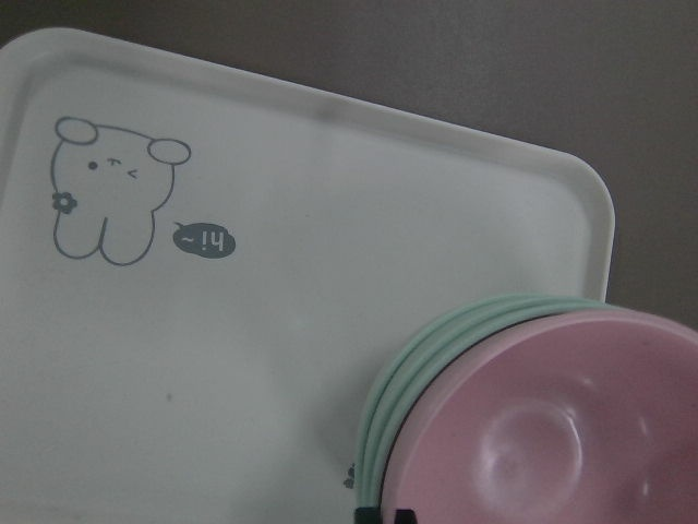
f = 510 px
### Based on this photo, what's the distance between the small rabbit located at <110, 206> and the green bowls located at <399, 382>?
Around 5.9 inches

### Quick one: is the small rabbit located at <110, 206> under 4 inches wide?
Yep

